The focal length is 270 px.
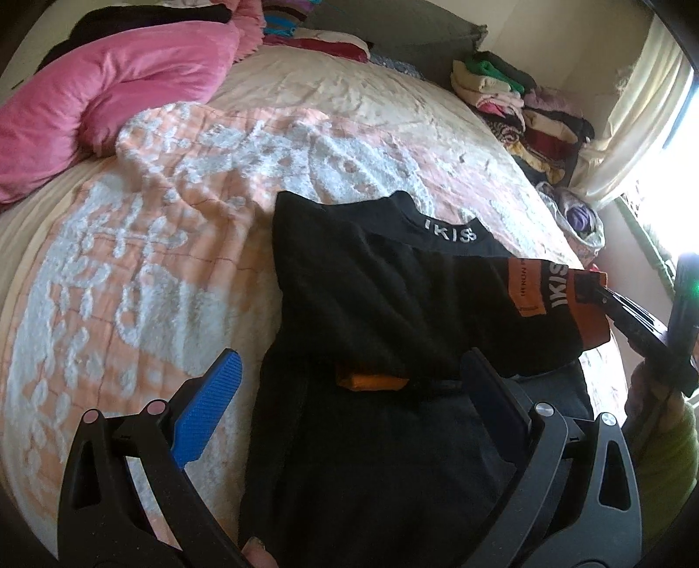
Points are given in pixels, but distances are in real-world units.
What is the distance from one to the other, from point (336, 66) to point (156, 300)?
1.14 m

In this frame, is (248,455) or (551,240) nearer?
(248,455)

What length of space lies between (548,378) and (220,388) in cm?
34.0

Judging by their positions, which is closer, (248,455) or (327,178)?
(248,455)

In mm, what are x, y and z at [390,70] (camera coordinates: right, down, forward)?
(231, -1158, 1156)

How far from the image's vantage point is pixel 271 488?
0.386 feet

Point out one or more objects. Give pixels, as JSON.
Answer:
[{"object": "sleeve", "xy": [503, 306]}]

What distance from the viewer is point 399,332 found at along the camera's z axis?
0.19 m

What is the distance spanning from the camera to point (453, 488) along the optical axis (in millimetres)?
146

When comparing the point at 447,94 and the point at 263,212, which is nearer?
the point at 263,212

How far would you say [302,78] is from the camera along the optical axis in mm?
632

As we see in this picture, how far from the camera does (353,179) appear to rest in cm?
34.0

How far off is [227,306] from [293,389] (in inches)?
3.12

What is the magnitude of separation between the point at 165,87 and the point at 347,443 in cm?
53.1

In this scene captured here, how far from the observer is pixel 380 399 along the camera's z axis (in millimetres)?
180

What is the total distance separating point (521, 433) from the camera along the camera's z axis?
0.06 m

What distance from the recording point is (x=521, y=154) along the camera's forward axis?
4.082 ft

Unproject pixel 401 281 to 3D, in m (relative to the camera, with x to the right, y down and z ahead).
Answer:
(0.043, 0.002, 0.220)
